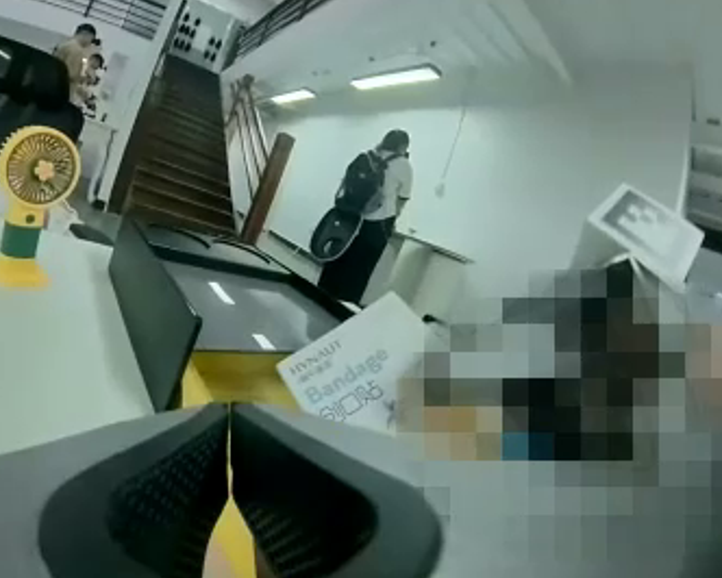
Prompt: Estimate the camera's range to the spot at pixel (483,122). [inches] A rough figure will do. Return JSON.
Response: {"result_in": 118}

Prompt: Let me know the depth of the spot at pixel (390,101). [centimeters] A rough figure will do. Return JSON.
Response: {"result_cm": 379}

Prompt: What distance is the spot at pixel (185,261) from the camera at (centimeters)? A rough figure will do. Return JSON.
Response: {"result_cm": 29}

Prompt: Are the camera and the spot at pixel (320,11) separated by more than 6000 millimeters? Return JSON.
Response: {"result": false}

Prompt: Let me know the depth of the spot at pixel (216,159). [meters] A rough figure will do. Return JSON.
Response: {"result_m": 3.82}

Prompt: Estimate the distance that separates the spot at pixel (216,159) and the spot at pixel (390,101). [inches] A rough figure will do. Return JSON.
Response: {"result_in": 93}

